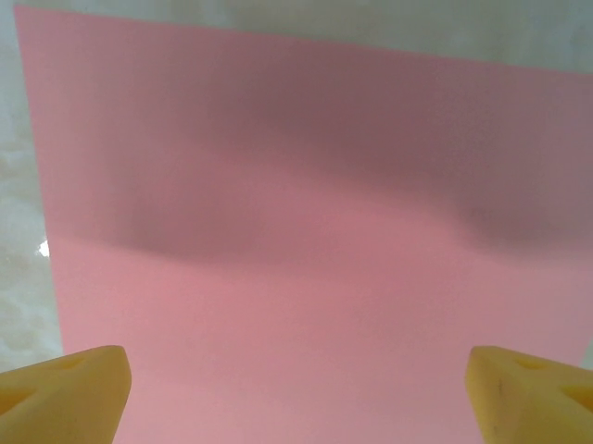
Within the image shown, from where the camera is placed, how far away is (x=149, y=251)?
0.115 meters

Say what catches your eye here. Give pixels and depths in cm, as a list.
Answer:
- sheet (306, 232): 11.4 cm

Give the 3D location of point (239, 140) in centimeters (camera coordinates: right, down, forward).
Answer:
(-1.6, -2.4, 10.3)

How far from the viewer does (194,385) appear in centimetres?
13.6

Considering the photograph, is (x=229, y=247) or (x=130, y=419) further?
(x=130, y=419)

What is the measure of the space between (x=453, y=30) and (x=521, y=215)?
0.060m

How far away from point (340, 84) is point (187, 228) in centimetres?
6.2

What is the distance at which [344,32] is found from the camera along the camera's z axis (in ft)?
0.308

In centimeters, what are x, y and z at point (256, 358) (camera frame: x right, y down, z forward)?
(-1.5, 4.8, 13.2)

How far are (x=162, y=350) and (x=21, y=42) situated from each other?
101 mm

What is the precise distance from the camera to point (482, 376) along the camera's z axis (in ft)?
0.281

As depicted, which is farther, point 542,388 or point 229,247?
point 229,247

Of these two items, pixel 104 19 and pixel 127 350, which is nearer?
pixel 104 19

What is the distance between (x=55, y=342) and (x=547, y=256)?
0.171m

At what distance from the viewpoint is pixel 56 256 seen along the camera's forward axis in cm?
11.5

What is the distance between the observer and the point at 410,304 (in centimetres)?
12.5

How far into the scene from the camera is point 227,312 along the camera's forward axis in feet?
0.407

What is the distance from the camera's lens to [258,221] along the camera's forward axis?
4.42 inches
